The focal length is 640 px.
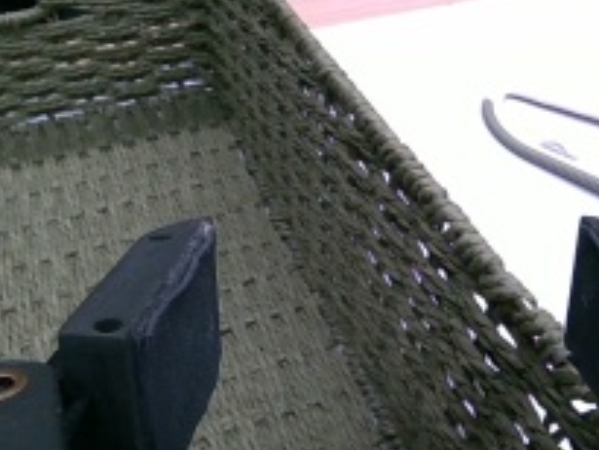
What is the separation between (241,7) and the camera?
301 millimetres

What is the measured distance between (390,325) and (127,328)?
0.15 m

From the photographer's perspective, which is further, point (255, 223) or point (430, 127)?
point (430, 127)

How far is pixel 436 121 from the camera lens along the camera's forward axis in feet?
1.31

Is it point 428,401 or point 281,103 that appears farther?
point 281,103

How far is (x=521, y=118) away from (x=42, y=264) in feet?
0.96

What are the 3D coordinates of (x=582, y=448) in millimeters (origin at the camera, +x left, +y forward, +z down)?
(-61, 128, 48)

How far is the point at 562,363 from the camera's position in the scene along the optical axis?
131 millimetres

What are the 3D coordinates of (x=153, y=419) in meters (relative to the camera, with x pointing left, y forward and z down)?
(0.018, 0.078, 0.024)

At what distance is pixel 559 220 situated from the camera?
0.33 metres

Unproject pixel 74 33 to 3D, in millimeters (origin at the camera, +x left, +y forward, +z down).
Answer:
(120, 359, -102)

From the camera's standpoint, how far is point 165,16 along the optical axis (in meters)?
0.37

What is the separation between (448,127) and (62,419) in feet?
1.17

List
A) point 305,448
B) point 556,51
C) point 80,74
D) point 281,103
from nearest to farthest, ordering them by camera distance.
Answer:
point 305,448 → point 281,103 → point 80,74 → point 556,51

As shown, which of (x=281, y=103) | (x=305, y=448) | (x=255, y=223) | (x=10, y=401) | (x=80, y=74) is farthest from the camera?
(x=80, y=74)

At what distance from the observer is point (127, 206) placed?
0.34 m

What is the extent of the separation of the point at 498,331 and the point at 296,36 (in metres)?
0.14

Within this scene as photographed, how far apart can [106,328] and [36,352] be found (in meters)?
0.21

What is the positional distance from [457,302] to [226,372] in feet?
0.41

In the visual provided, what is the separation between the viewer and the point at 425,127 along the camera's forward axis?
39.6 centimetres

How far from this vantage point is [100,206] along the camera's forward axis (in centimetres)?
33.5

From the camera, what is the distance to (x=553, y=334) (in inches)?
5.28

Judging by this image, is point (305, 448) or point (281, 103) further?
point (281, 103)
